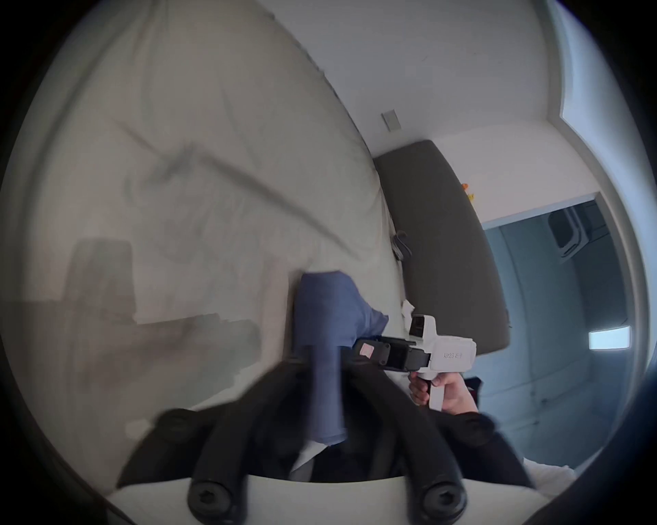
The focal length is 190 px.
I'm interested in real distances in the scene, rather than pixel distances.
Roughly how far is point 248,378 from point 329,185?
343mm

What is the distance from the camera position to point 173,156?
0.328ft

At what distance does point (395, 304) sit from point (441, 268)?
1.356 feet

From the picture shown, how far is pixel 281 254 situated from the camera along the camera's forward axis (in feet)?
0.639

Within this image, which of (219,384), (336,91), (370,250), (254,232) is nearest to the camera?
(219,384)

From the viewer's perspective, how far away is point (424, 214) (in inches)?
39.94

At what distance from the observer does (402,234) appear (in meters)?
0.951

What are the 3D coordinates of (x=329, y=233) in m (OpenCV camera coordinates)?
(0.001, -0.048, 0.308)

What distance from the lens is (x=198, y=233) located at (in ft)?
0.383

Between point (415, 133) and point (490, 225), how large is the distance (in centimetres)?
87.4

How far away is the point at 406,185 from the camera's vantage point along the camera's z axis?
1145 mm

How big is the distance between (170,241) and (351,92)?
1.398m

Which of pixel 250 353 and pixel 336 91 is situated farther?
pixel 336 91

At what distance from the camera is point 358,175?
2.041 ft

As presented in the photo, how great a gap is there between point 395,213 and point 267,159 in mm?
1048

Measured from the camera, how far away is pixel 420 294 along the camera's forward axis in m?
0.896

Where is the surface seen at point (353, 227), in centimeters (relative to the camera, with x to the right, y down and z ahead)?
(5.4, -8.0, 42.4)

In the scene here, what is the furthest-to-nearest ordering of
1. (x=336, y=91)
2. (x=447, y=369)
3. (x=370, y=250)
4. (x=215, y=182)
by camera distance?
(x=336, y=91), (x=370, y=250), (x=447, y=369), (x=215, y=182)

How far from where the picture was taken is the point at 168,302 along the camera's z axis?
0.089 metres

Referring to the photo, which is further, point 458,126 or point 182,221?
point 458,126

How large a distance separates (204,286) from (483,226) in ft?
4.196

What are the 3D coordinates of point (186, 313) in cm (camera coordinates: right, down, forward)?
(-8.9, 3.1, 9.8)
